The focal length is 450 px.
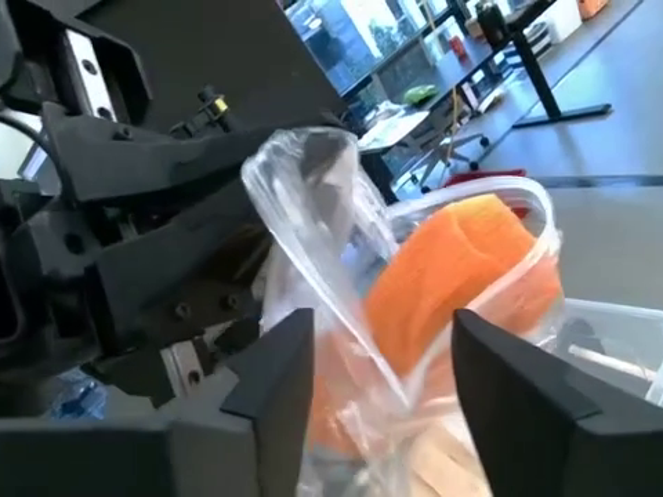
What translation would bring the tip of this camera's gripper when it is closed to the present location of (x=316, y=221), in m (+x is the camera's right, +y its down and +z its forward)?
(-0.017, -0.027, 0.018)

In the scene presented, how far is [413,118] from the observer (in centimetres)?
231.0

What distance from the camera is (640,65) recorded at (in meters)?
3.065

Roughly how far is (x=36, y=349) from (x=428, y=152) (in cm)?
362.4

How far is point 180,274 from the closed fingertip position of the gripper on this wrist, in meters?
0.063

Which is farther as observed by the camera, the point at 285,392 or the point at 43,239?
the point at 43,239

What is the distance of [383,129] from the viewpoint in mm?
2475

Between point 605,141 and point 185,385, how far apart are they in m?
3.034

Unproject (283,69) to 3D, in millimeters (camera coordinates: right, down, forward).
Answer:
(-358, -1351, 3385)

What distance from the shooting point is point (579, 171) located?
2511 millimetres

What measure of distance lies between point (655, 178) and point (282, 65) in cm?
254.1

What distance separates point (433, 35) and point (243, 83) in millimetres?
2013

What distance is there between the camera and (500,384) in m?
0.077

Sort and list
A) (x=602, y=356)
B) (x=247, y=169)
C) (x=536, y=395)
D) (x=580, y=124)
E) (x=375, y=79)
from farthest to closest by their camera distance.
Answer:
(x=375, y=79) > (x=580, y=124) > (x=602, y=356) > (x=247, y=169) > (x=536, y=395)

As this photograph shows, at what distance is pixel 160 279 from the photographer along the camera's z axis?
13.0cm

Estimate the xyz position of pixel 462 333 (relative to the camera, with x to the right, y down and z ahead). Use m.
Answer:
(0.028, 0.018, 0.094)

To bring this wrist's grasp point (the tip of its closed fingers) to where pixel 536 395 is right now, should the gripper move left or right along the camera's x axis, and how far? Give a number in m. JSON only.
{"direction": "right", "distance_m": 0.017}

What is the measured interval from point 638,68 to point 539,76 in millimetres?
701

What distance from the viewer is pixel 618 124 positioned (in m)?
2.648

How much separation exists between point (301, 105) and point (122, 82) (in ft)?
11.303

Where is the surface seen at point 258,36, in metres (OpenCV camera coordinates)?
(-0.533, -1.563, 3.304)

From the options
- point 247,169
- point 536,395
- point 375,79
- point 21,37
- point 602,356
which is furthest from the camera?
point 375,79

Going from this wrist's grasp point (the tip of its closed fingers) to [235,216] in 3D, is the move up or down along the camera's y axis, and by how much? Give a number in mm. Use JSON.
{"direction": "up", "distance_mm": 29}

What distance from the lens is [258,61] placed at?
3.320 meters

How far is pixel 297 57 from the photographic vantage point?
3413 millimetres

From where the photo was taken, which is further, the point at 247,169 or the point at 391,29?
the point at 391,29

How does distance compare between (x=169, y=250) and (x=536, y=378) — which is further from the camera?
(x=169, y=250)
